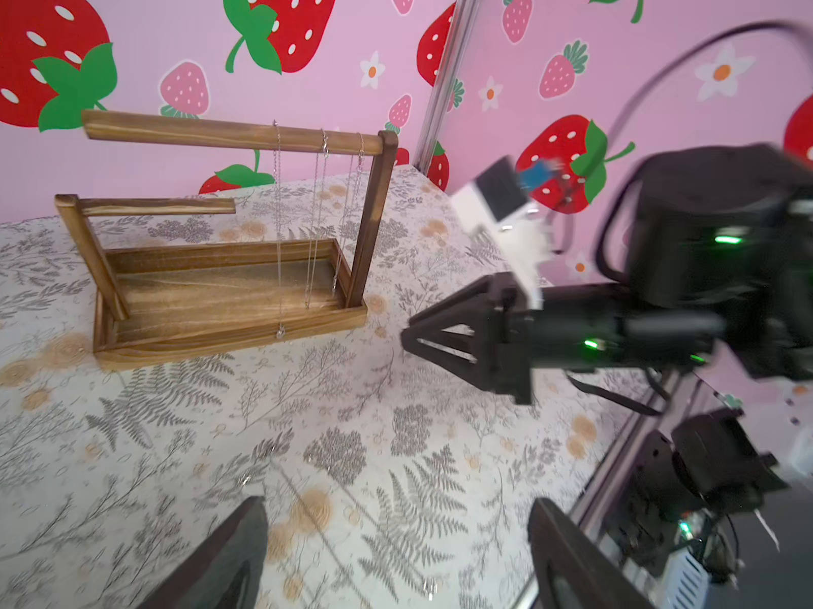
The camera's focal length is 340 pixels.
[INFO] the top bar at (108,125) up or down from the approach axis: up
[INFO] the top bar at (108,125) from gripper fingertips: 29.3 cm
